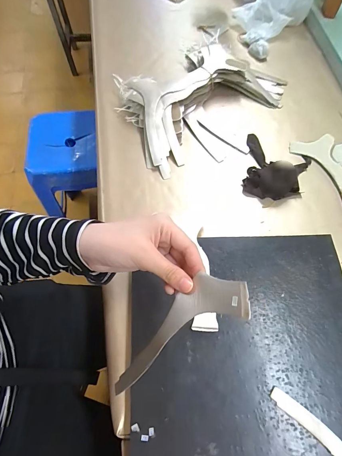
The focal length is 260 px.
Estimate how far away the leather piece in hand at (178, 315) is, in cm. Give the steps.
Edge pixels: (114, 385), (249, 306)
Physical size ≈ 15.1 cm
Size in pixels = √((249 − 114)² + (385 − 306)²) = 156 px
Distance = focal length × physical size ÷ size in pixels = 260 × 15.1 ÷ 156 = 25.2 cm
